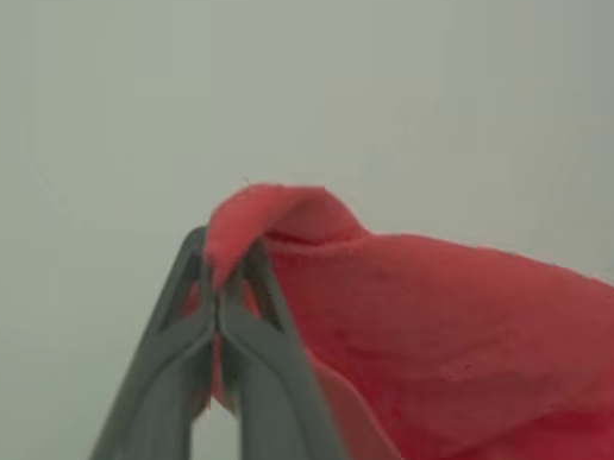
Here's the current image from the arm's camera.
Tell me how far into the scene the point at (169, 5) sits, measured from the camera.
approximately 0.36 m
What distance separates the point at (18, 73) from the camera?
approximately 0.34 m
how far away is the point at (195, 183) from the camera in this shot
approximately 0.39 m
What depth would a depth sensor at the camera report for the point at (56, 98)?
approximately 0.35 m
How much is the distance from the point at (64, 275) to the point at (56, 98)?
approximately 0.12 m
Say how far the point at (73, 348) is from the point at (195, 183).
approximately 0.14 m
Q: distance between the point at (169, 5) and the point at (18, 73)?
approximately 0.11 m
